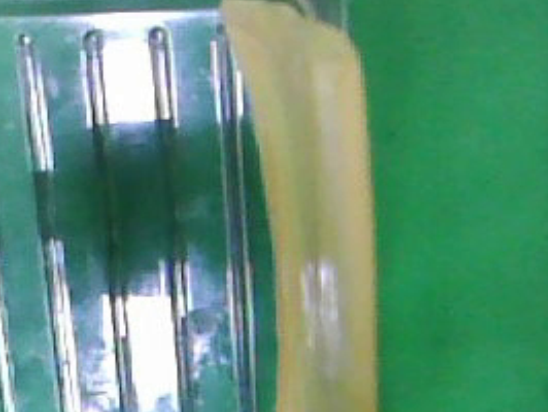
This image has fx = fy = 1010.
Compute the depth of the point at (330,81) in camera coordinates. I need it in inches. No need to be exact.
The camera is separated from the point at (330,81) by 4 inches.
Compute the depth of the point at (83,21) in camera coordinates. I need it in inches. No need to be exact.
The camera is separated from the point at (83,21) by 7 inches.
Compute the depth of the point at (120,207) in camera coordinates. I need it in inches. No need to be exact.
The camera is separated from the point at (120,207) by 7 inches.
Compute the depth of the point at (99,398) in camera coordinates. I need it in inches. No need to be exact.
The camera is separated from the point at (99,398) by 7 inches.
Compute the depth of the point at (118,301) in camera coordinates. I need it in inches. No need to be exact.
The camera is separated from the point at (118,301) by 7 inches.
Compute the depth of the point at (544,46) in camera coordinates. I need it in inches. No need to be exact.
The camera is separated from the point at (544,46) by 7 inches.
